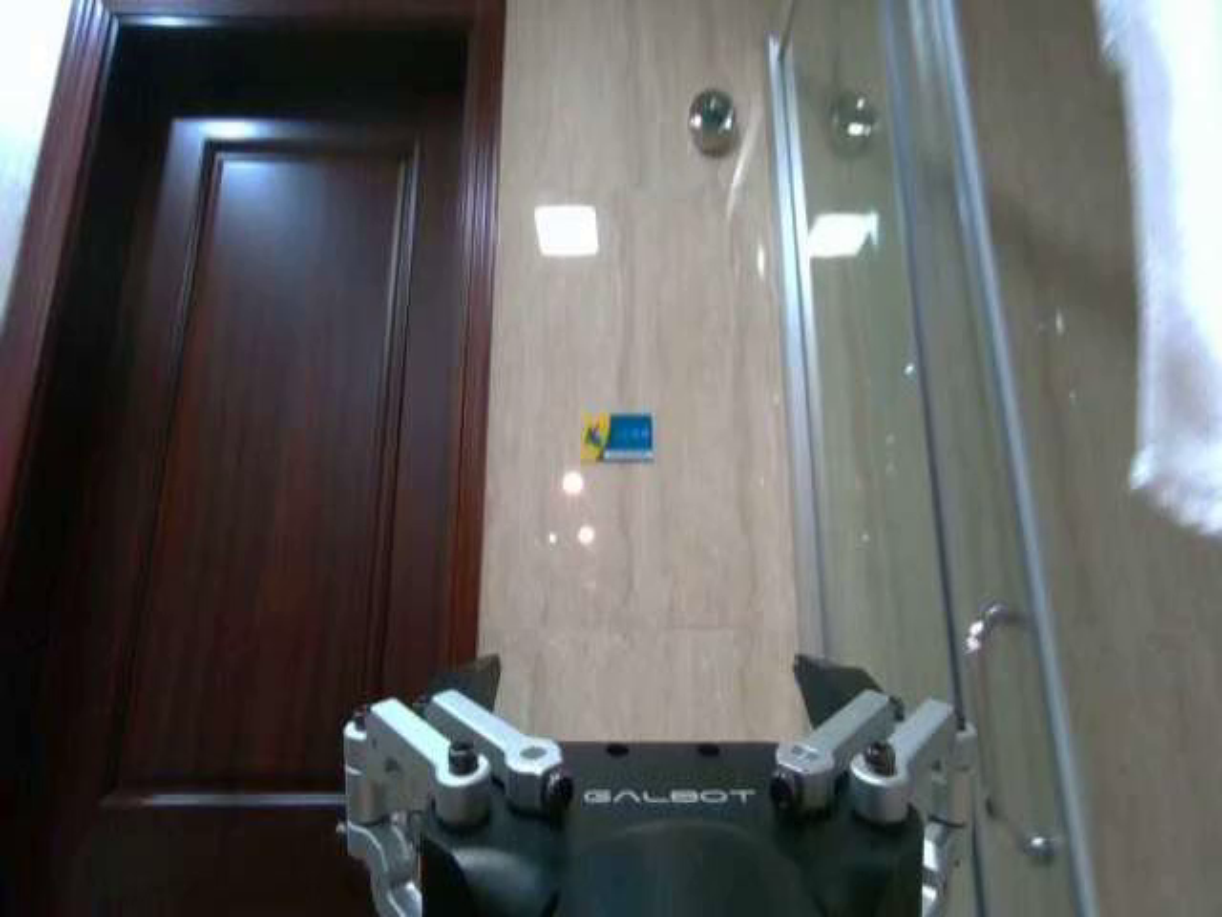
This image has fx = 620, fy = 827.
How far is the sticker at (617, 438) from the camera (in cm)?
94.3
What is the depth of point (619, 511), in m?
0.924
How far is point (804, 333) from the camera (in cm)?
95.7
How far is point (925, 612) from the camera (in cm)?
61.2
